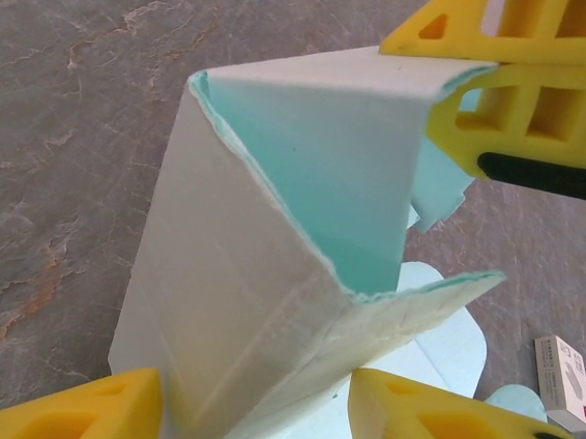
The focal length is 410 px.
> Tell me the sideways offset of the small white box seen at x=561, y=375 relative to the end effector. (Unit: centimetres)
20.4 cm right.
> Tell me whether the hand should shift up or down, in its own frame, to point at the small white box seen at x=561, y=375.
Down.
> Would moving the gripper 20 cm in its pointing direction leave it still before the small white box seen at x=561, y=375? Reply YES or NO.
NO.
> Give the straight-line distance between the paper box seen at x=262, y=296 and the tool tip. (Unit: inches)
~1.6 in.
